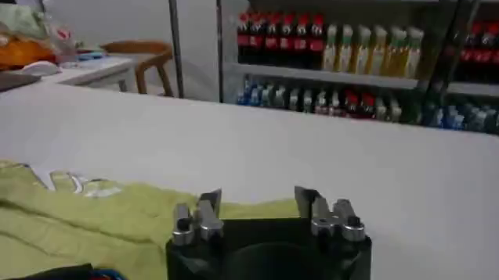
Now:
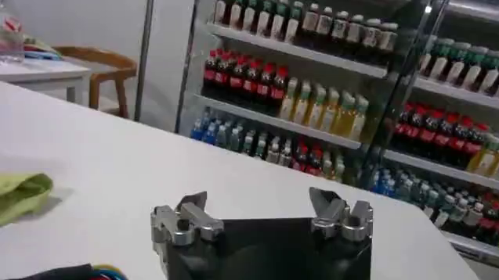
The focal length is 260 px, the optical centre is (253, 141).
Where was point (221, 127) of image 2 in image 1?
[264, 92]
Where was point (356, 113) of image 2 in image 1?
[408, 49]
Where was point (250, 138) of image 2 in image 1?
[295, 98]
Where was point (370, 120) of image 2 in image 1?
[428, 52]
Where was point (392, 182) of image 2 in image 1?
[461, 118]
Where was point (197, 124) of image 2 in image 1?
[240, 94]
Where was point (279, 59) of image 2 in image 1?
[312, 8]
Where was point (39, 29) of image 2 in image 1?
[81, 33]
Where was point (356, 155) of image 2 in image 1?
[413, 95]
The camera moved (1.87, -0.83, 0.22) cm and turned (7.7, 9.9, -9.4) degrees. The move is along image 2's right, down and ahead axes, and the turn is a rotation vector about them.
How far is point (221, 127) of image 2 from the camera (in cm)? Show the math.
In image 1: (264, 92)
Lens distortion: small
Corrected for the turn = (264, 92) rotated by (-7.7, -9.9, 9.4) degrees = (224, 126)
Shift in x = 224 - 221 = 3 px, too small to triangulate
Depth by eye ≈ 139.5 cm
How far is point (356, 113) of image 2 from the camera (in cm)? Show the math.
In image 1: (408, 49)
Lens distortion: small
Corrected for the turn = (408, 49) rotated by (-7.7, -9.9, 9.4) degrees = (357, 112)
Shift in x = 357 - 356 = 1 px, too small to triangulate
Depth by eye ≈ 127.7 cm
